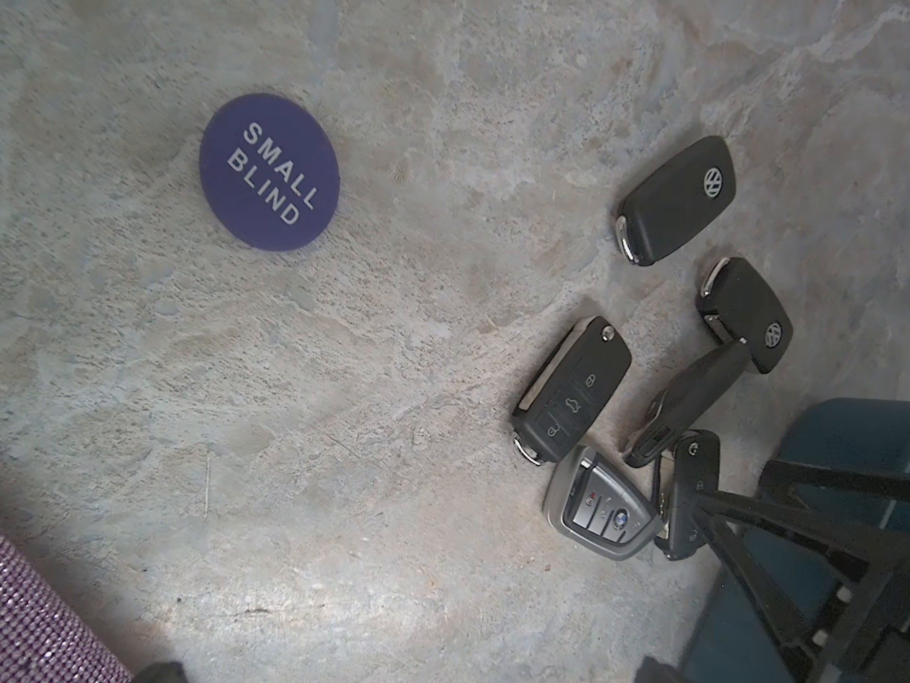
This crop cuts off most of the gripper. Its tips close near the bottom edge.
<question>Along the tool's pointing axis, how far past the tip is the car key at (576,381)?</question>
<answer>13 centimetres.</answer>
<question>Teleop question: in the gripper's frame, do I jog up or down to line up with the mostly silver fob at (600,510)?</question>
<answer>Down.</answer>
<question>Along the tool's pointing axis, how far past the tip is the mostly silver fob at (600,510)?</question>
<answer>13 centimetres.</answer>
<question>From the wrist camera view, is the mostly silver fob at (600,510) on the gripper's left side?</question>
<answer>No.</answer>
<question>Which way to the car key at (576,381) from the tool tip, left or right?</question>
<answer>Right.</answer>
